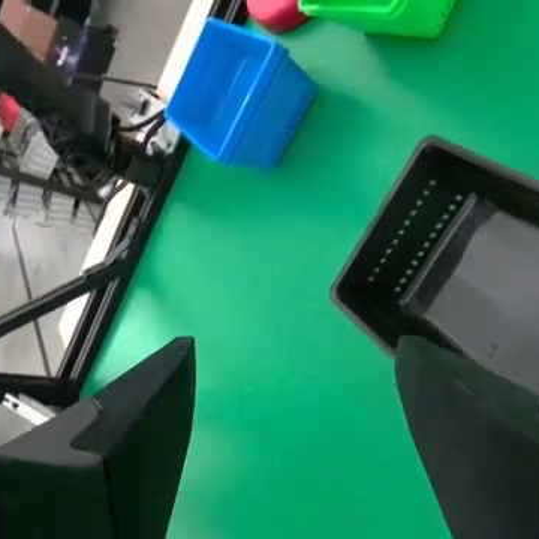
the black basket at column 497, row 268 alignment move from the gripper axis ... right: 0.137 m, down: 0.043 m
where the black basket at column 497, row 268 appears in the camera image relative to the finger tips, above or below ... above
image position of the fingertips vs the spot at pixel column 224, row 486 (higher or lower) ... higher
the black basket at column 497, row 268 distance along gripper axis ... 0.174 m
